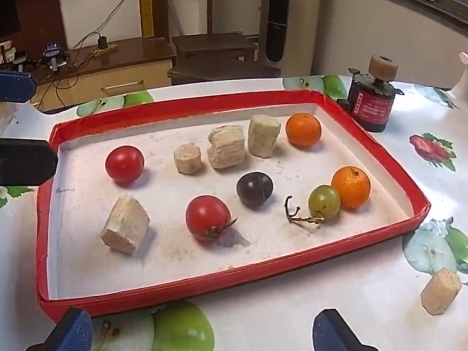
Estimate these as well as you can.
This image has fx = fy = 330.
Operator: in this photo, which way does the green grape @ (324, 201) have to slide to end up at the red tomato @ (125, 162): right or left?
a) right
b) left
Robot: b
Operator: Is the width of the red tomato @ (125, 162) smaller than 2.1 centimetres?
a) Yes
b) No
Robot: b
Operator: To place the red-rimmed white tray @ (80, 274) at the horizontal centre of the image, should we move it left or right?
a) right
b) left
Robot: a
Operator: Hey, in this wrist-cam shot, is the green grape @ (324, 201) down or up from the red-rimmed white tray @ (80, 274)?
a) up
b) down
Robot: a
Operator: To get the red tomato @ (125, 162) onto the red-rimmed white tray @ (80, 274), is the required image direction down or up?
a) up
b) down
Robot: b
